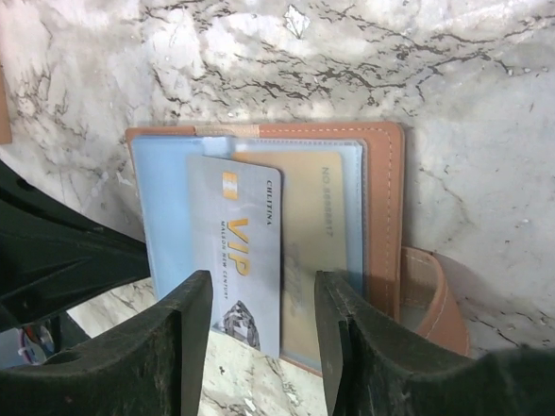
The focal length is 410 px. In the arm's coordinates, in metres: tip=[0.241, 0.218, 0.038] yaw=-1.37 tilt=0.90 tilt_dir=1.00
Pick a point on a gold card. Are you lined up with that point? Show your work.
Gold card: at (311, 215)
Where the gripper would land if lowered straight down: (298, 263)
Offset right in the picture ≈ 0.007 m
Offset up in the picture ≈ 0.021 m
Picture right, in the arm's axes = (cos(yaw), sin(yaw)) = (cos(-1.37), sin(-1.37)) = (0.199, -0.980)
Picture up, in the arm's axes = (-sin(yaw), cos(yaw)) = (0.980, 0.199)
Move = offset right * picture right + offset up * picture up = 0.007 * (0.199, -0.980) + 0.021 * (0.980, 0.199) = (0.022, -0.003) m
Goal = tip + move = (0.241, 0.218) + (0.022, -0.003) = (0.263, 0.215) m
Length of the move = sqrt(0.022^2 + (-0.003)^2) = 0.022 m
Lined up (within 0.02 m)? 0.022 >= 0.02, so no
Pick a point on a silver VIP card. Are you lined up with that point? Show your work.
Silver VIP card: at (234, 188)
Where the gripper would land if lowered straight down: (298, 263)
Offset right in the picture ≈ -0.032 m
Offset up in the picture ≈ 0.026 m
Picture right, in the arm's axes = (cos(yaw), sin(yaw)) = (cos(-1.37), sin(-1.37)) = (0.199, -0.980)
Picture up, in the arm's axes = (-sin(yaw), cos(yaw)) = (0.980, 0.199)
Move = offset right * picture right + offset up * picture up = -0.032 * (0.199, -0.980) + 0.026 * (0.980, 0.199) = (0.019, 0.037) m
Goal = tip + move = (0.241, 0.218) + (0.019, 0.037) = (0.260, 0.255) m
Length of the move = sqrt(0.019^2 + 0.037^2) = 0.042 m
Lined up (within 0.02 m)? 0.042 >= 0.02, so no
